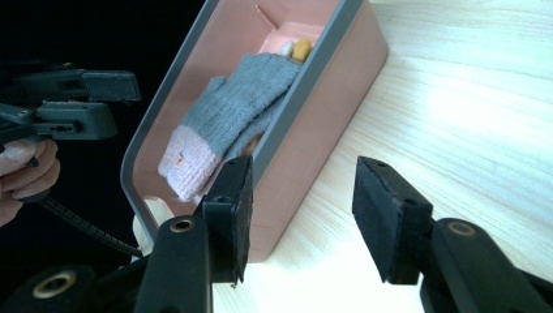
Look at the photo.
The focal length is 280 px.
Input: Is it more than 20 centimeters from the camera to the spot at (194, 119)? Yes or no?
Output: yes
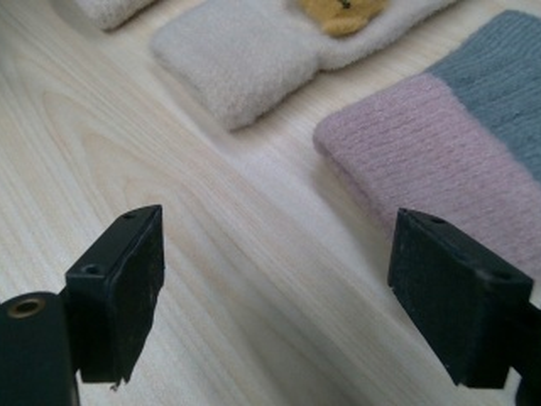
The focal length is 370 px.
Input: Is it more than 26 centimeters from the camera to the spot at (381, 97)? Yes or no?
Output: no
